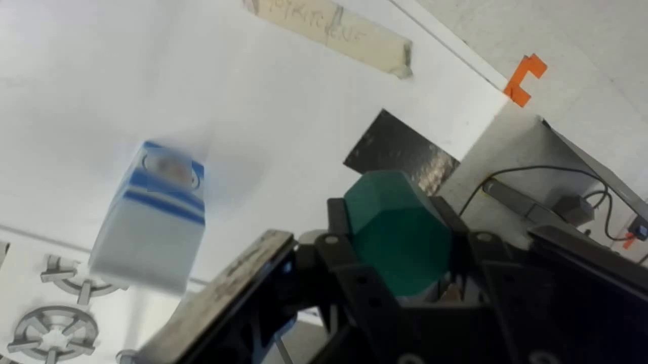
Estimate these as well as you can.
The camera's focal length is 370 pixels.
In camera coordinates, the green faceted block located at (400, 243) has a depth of 0.136 m.
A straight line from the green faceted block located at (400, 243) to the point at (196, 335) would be 0.078 m long.
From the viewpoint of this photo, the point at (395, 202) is 0.138 m away.
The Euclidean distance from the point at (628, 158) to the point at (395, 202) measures 1.880 m.
